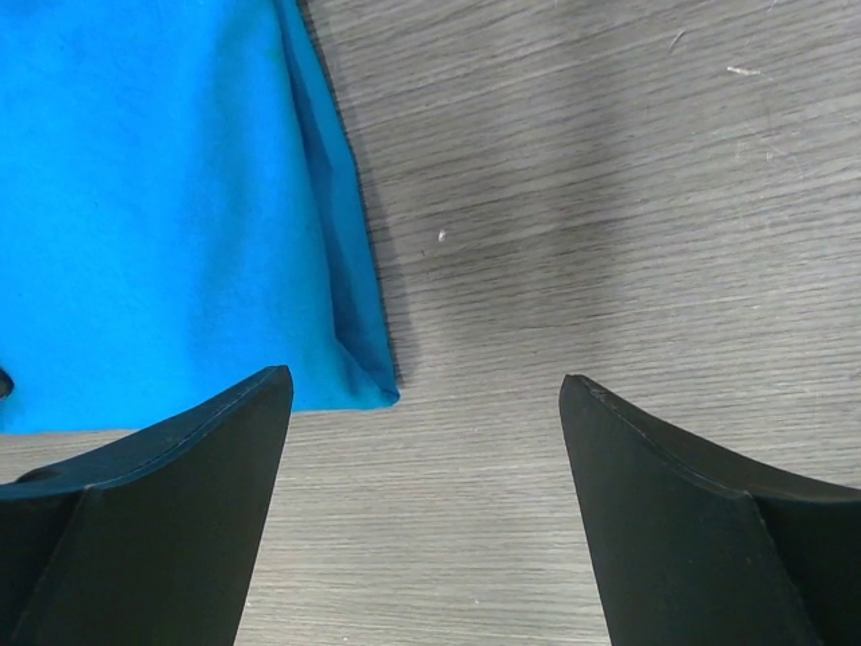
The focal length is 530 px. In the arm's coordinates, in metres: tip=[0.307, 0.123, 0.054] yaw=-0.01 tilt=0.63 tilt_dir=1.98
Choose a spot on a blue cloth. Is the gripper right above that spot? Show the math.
Blue cloth: pixel (186, 249)
Where the gripper would land: (456, 340)
Offset right in the image ~ -0.086 m
Offset up in the image ~ 0.032 m
Image right, in the arm's axes = (cos(yaw), sin(yaw)) = (cos(-0.01), sin(-0.01)) = (1.000, -0.010)
Image up, in the arm's axes = (-sin(yaw), cos(yaw)) = (0.010, 1.000)
Move = offset right * image right + offset up * image up = -0.086 * (1.000, -0.010) + 0.032 * (0.010, 1.000) = (-0.086, 0.033) m
Goal = tip + move = (0.307, 0.123) + (-0.086, 0.033) = (0.221, 0.156) m
Length of the move = sqrt((-0.086)**2 + 0.033**2) = 0.092 m
Lined up (within 0.02 m)? 0.092 >= 0.02, so no
